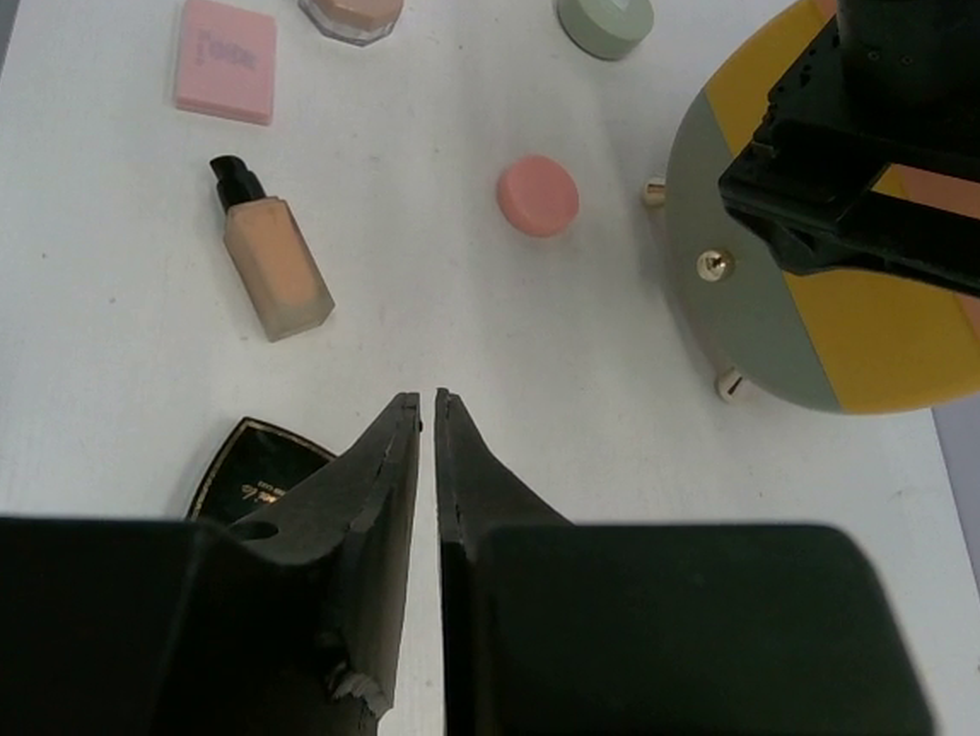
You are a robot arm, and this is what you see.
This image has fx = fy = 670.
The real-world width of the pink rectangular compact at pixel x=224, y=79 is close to 2.1 inches.
